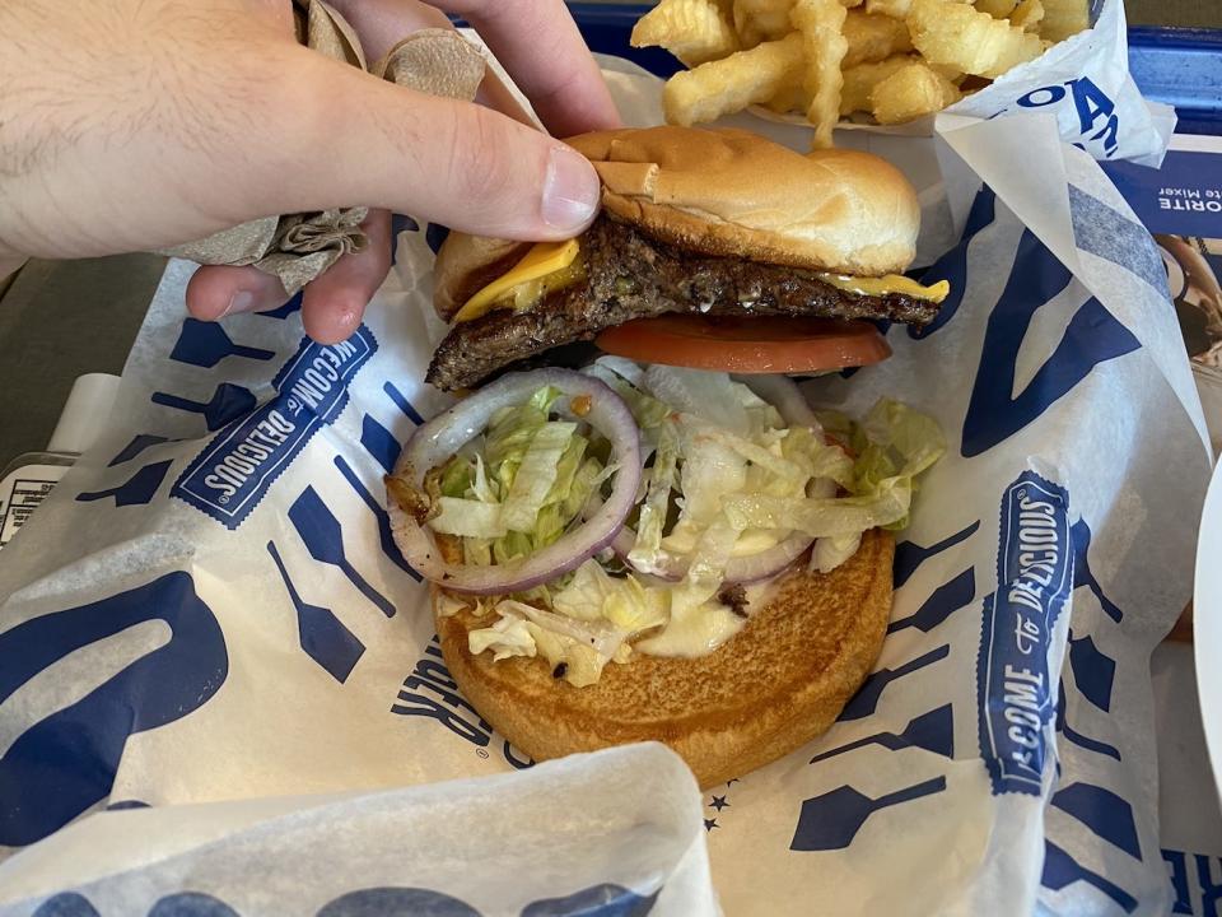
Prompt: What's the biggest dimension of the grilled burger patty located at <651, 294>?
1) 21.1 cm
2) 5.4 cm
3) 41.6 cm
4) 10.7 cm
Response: 4

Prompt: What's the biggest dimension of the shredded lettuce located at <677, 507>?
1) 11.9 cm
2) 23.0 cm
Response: 1

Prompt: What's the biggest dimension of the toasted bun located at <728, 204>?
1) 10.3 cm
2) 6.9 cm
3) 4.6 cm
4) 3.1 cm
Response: 1

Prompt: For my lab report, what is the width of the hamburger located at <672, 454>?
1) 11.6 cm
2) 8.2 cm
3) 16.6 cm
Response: 1

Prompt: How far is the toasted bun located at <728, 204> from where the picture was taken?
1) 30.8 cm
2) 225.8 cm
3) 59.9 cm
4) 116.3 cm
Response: 1

